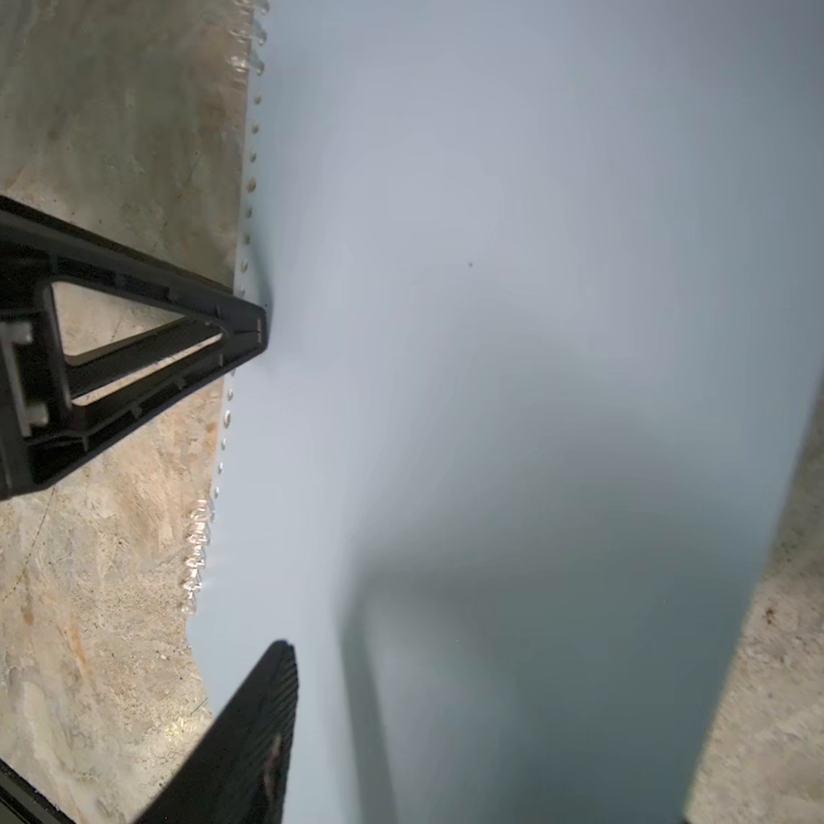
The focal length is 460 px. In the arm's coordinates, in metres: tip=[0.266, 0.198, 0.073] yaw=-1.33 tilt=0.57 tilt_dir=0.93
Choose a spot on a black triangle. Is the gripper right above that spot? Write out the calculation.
Black triangle: at (257, 328)
Where the gripper would land: (474, 559)
Gap right in the image: about -0.078 m
Gap up in the image: about 0.076 m
Image right, in the arm's axes = (cos(yaw), sin(yaw)) = (cos(-1.33), sin(-1.33)) = (0.238, -0.971)
Image up, in the arm's axes = (-sin(yaw), cos(yaw)) = (0.971, 0.238)
Move = gap right * image right + gap up * image up = -0.078 * (0.238, -0.971) + 0.076 * (0.971, 0.238) = (0.055, 0.094) m
Goal = tip + move = (0.266, 0.198) + (0.055, 0.094) = (0.321, 0.292) m
Distance to move = sqrt(0.055^2 + 0.094^2) = 0.109 m
Lined up (within 0.02 m)? 0.109 >= 0.02, so no
